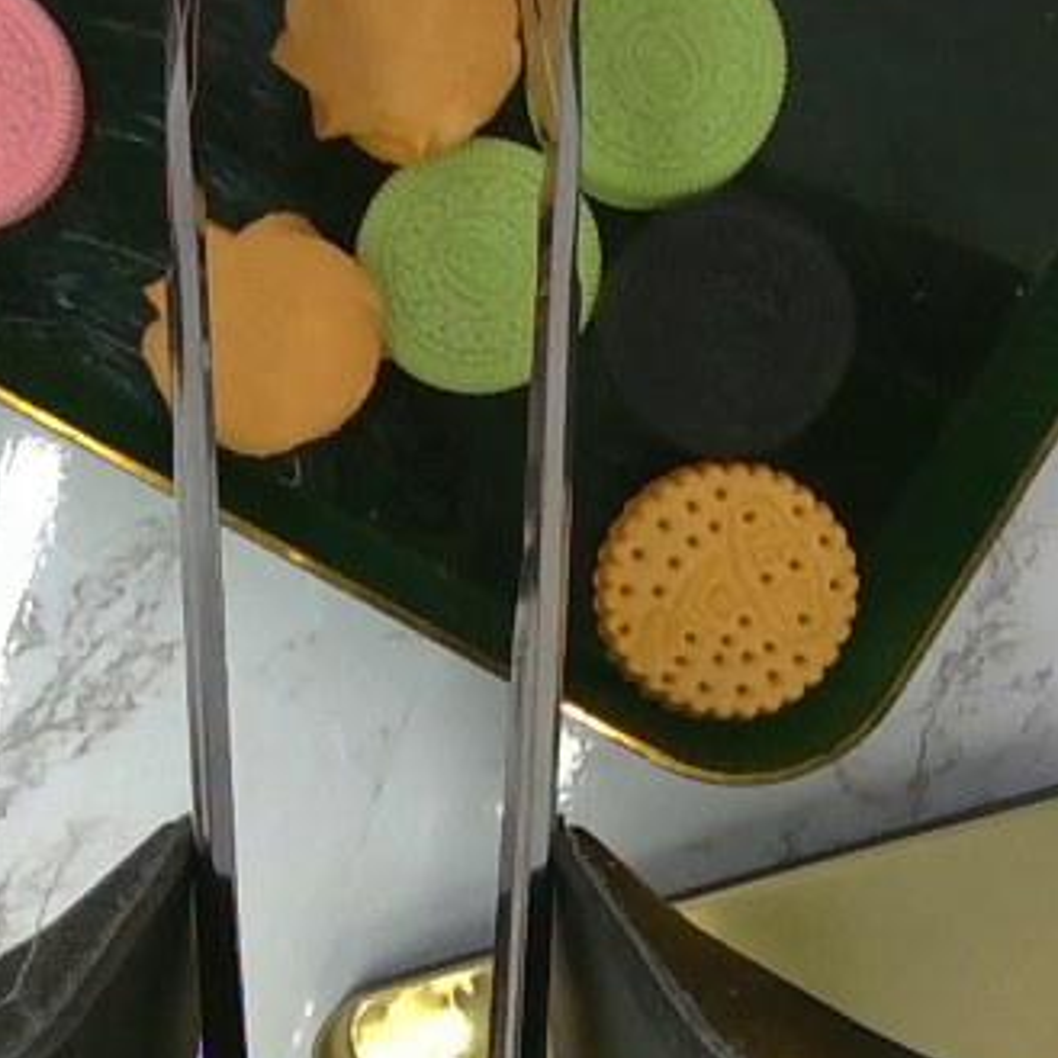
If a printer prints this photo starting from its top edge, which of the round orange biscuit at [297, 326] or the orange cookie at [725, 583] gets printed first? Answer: the round orange biscuit
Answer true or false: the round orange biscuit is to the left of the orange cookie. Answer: true
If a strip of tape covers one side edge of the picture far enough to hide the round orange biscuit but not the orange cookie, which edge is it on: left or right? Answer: left
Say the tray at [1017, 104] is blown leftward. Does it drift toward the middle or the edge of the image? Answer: the middle
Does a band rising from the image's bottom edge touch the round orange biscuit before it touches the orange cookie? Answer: no
